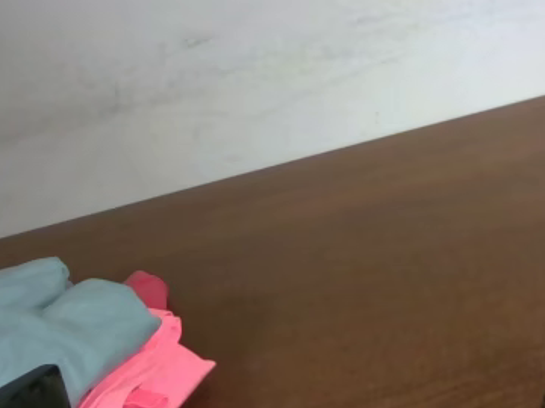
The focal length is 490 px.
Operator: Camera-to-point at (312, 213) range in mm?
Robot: 497
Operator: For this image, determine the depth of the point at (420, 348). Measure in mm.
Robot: 308
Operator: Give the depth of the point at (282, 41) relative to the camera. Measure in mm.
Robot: 566
